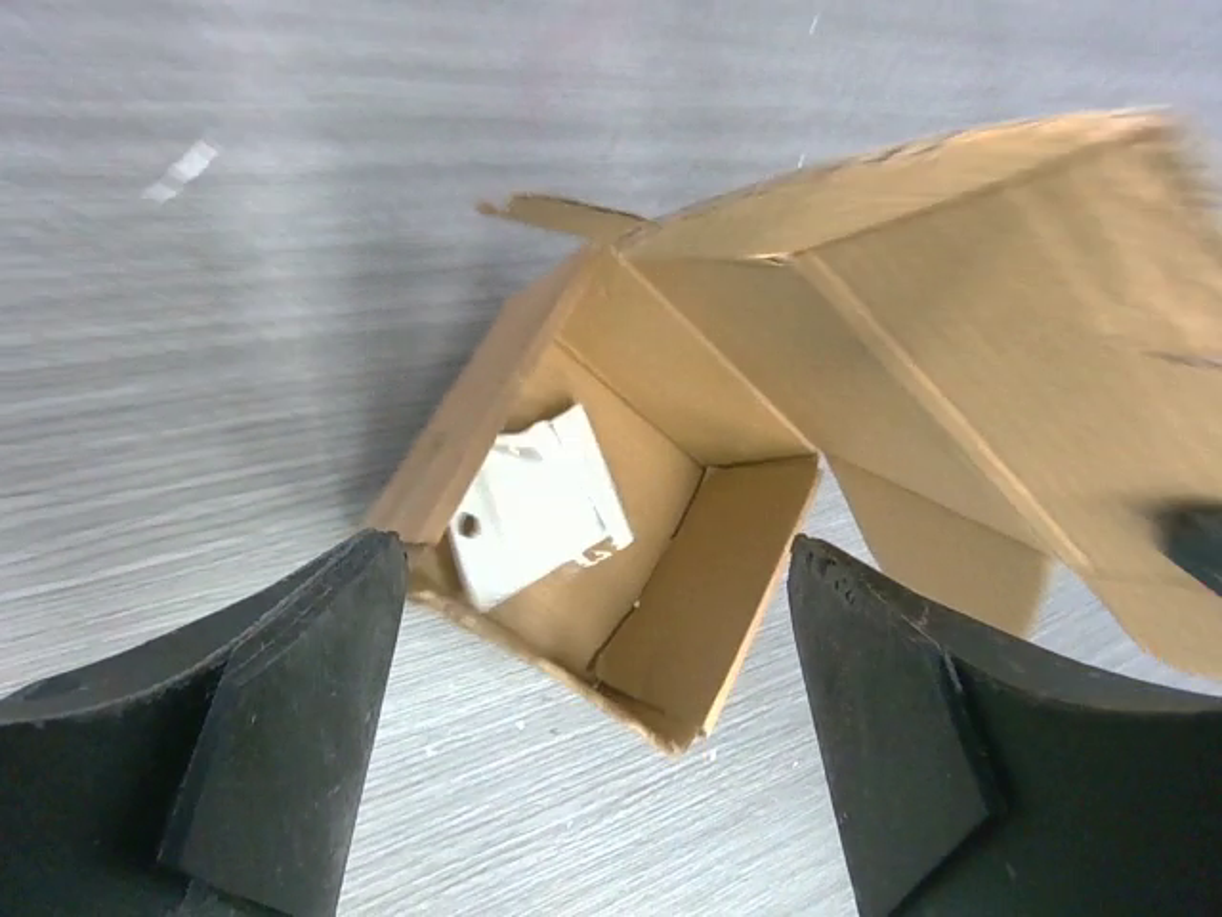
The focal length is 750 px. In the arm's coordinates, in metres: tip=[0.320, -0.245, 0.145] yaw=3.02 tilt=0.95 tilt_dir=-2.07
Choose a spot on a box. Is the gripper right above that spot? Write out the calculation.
Box: pixel (974, 316)
Going straight down, the gripper lands at: (445, 512)
Error right in the image ≈ 0.040 m
Error up in the image ≈ 0.042 m
Image right, in the arm's axes = (cos(yaw), sin(yaw)) = (cos(3.02), sin(3.02)) = (-0.993, 0.121)
Image up, in the arm's axes = (-sin(yaw), cos(yaw)) = (-0.121, -0.993)
Move = error right × image right + error up × image up = 0.040 × (-0.993, 0.121) + 0.042 × (-0.121, -0.993) = (-0.045, -0.037) m
Target = tip + move = (0.320, -0.245) + (-0.045, -0.037) = (0.275, -0.282) m
Length of the move = √((-0.045)² + (-0.037)²) = 0.058 m
Lined up (within 0.02 m)? 0.058 ≥ 0.02, so no
